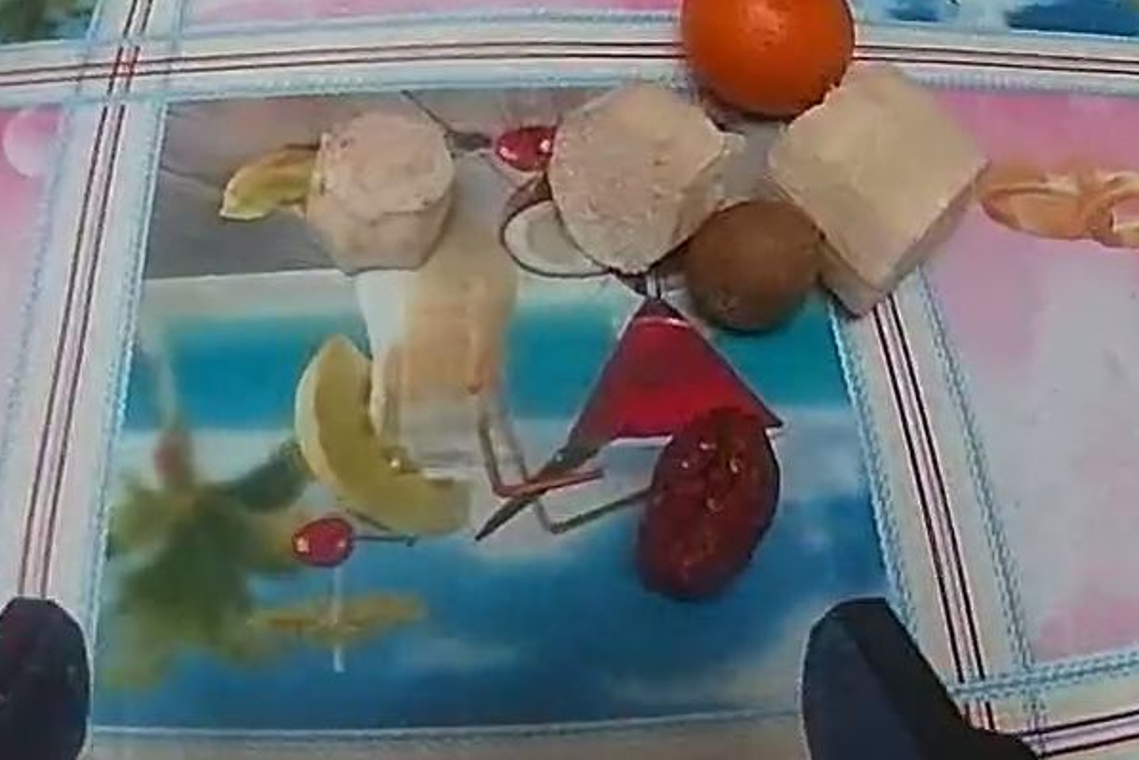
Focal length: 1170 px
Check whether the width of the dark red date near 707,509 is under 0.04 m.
yes
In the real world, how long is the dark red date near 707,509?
approximately 3.0 cm
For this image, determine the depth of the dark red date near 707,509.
approximately 16.4 cm
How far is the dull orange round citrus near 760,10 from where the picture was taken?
approximately 20.9 cm
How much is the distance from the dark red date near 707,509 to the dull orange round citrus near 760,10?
approximately 9.8 cm
